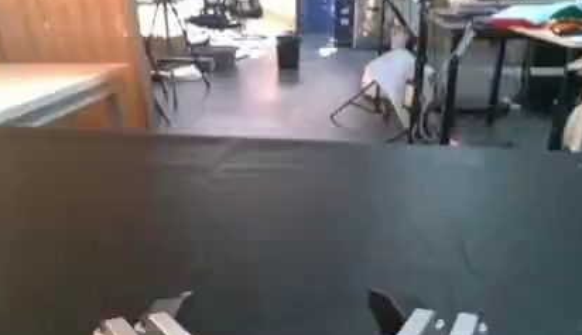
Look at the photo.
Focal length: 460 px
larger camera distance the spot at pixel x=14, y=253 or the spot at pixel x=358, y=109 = the spot at pixel x=358, y=109
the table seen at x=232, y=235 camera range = 0.41 meters
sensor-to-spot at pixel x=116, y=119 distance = 1.34 meters
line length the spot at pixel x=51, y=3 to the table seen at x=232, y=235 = 1.39 meters
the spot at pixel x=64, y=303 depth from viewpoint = 0.33 meters
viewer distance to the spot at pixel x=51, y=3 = 1.45 meters
